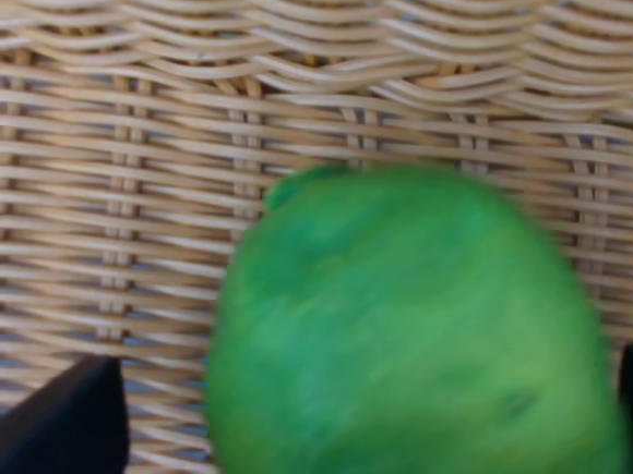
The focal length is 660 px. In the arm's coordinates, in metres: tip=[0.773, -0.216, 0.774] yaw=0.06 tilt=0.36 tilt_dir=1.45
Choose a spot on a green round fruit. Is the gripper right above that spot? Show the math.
Green round fruit: pixel (414, 321)
Spot straight below the gripper: (373, 385)
Offset right in the image ≈ 0.003 m
Offset up in the image ≈ 0.017 m
Image right, in the arm's axes = (cos(yaw), sin(yaw)) = (cos(0.06), sin(0.06)) = (0.998, 0.060)
Image up, in the arm's axes = (-sin(yaw), cos(yaw)) = (-0.060, 0.998)
Move = offset right × image right + offset up × image up = 0.003 × (0.998, 0.060) + 0.017 × (-0.060, 0.998) = (0.002, 0.017) m
Goal = tip + move = (0.773, -0.216) + (0.002, 0.017) = (0.775, -0.199) m
Length of the move = √(0.002² + 0.017²) = 0.017 m
Lined up (within 0.02 m)? 0.017 < 0.02, so yes
